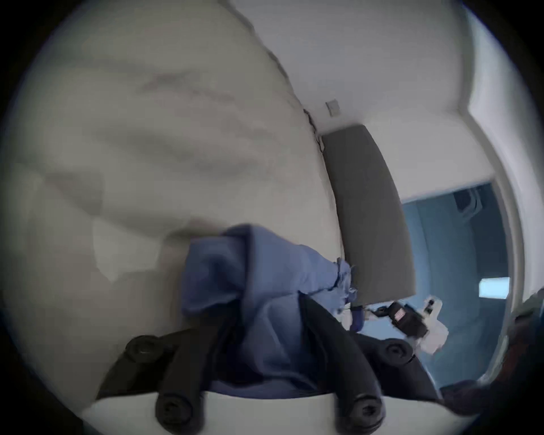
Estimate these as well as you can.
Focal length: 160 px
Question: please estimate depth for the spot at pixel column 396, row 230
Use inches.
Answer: 33.7 in

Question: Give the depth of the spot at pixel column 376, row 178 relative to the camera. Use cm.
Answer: 102.1 cm

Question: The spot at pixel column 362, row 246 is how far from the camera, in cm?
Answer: 94.9 cm

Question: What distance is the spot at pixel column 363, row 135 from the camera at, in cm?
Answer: 117.0 cm

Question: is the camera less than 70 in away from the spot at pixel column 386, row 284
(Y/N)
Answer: Y

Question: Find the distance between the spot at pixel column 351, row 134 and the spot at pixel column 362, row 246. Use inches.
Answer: 39.4 in

